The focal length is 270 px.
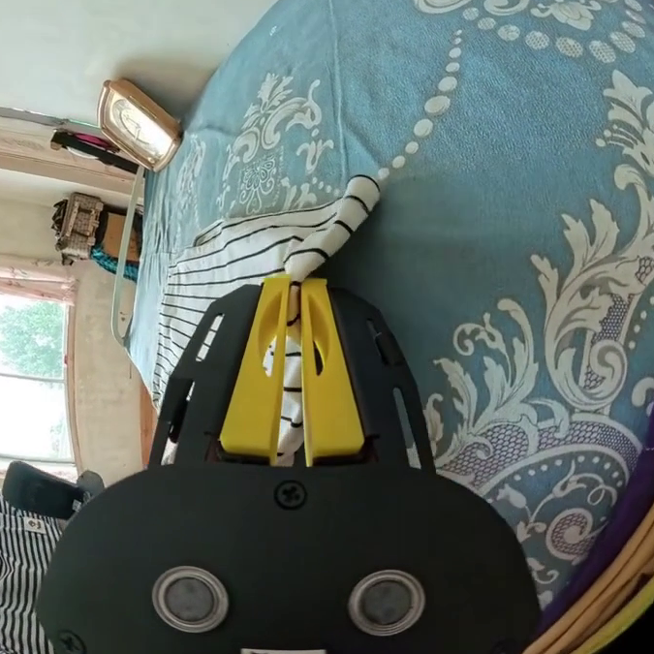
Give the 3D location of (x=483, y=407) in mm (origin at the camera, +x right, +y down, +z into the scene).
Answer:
(88, 46, 139)

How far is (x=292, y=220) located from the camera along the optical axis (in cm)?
23.8

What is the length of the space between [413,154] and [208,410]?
199 millimetres

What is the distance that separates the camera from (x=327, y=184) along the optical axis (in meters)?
0.229

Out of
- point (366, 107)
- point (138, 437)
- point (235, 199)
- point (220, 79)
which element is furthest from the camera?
point (138, 437)

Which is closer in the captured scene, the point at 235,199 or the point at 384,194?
the point at 384,194

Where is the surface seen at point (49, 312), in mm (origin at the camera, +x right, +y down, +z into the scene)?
(-3167, -39, 2099)

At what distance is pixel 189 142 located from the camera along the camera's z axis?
612 millimetres

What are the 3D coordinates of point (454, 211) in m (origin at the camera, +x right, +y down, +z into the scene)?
(0.081, -0.068, 0.149)

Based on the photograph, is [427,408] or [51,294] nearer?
[427,408]

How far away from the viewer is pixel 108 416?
273.2 centimetres

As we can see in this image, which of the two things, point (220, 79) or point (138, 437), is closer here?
point (220, 79)

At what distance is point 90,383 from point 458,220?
3860mm

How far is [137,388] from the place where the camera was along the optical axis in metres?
3.001

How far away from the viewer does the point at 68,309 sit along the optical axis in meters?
2.216

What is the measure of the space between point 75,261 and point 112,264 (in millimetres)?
752

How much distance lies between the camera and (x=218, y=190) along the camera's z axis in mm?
419

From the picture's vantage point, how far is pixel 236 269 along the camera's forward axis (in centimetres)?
31.5

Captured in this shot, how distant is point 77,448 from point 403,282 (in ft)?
14.082

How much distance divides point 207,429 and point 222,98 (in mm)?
698

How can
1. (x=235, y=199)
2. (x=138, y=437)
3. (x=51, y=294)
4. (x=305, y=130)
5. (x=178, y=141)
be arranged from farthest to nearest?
(x=138, y=437)
(x=51, y=294)
(x=178, y=141)
(x=235, y=199)
(x=305, y=130)

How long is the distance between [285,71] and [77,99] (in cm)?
102.7

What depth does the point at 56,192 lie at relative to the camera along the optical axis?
140.7cm
